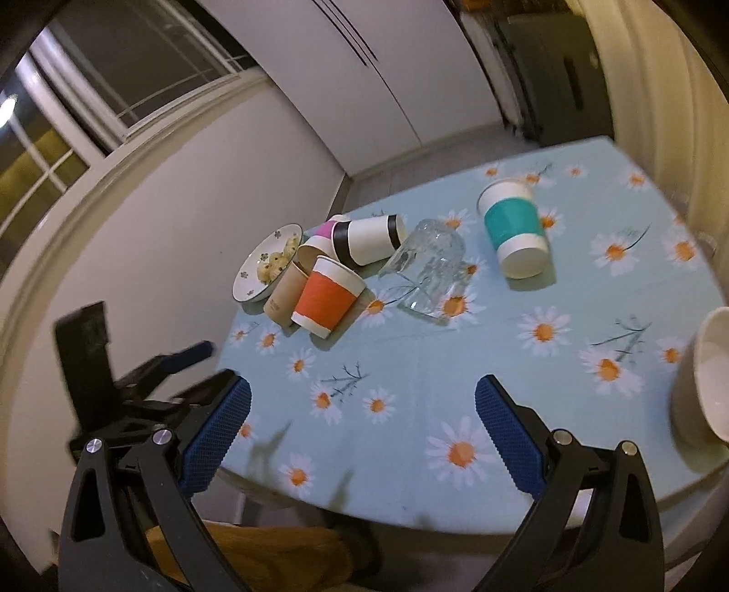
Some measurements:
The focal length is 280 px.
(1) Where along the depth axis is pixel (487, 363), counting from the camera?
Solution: 0.239 m
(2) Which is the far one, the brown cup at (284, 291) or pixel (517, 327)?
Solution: the brown cup at (284, 291)
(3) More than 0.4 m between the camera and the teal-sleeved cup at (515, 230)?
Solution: nope
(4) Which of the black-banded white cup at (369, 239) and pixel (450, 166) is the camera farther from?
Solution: pixel (450, 166)
